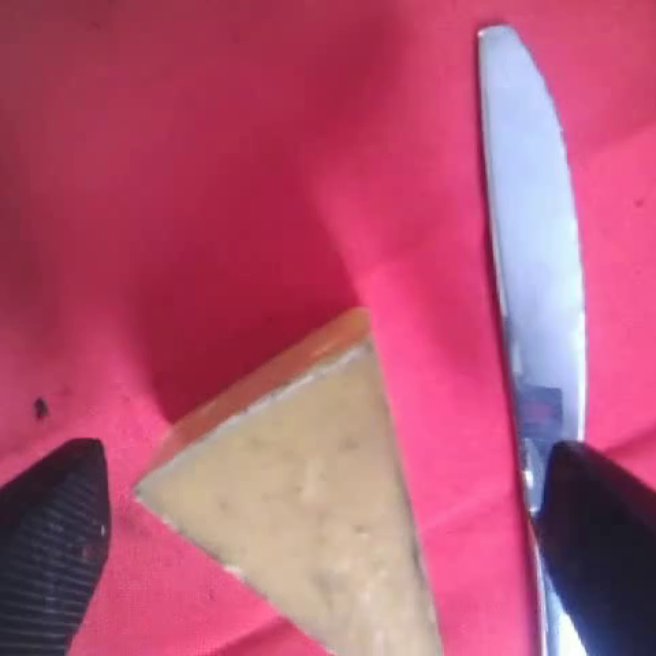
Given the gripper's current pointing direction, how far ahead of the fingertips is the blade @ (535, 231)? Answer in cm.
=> Roughly 3.2 cm
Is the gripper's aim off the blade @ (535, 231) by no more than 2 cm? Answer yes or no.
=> No
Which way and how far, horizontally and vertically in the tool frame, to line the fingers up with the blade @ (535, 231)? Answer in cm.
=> Right by 4.4 cm and up by 3.7 cm
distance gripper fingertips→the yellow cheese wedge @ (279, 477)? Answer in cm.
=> Roughly 1.0 cm
